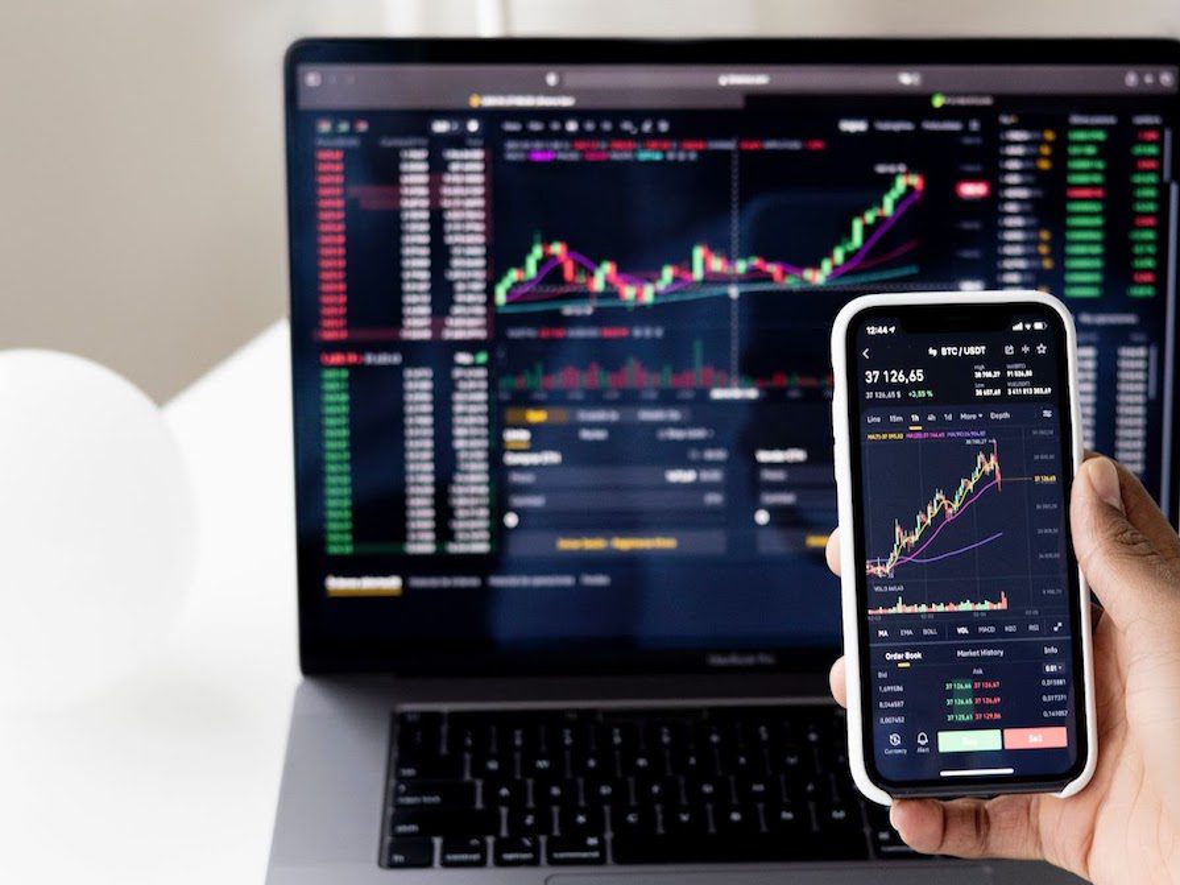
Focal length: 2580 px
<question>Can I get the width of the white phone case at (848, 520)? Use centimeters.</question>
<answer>8 cm.</answer>
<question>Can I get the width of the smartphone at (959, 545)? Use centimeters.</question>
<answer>7 cm.</answer>
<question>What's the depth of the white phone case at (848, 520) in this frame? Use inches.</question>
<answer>32 in.</answer>
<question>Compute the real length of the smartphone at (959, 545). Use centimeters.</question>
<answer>16 cm.</answer>
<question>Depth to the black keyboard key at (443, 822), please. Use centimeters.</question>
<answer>87 cm.</answer>
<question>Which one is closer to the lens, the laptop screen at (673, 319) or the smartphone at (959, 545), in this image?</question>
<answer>The smartphone.</answer>
